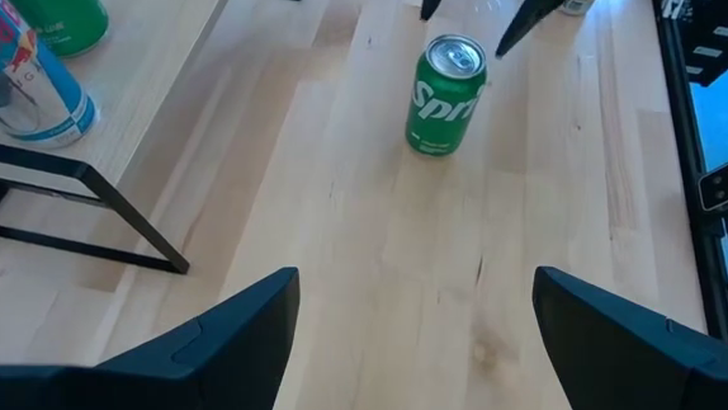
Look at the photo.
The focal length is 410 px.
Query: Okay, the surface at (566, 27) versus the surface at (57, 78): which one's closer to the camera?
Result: The surface at (57, 78)
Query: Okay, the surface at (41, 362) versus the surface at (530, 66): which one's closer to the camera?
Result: The surface at (41, 362)
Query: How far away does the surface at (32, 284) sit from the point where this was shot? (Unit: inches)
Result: 14.9 inches
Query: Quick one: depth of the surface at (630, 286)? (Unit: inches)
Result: 16.0 inches
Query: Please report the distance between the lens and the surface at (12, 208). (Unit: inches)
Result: 16.1 inches
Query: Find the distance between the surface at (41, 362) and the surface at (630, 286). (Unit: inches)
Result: 21.7 inches
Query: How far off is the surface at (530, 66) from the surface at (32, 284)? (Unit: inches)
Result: 23.8 inches
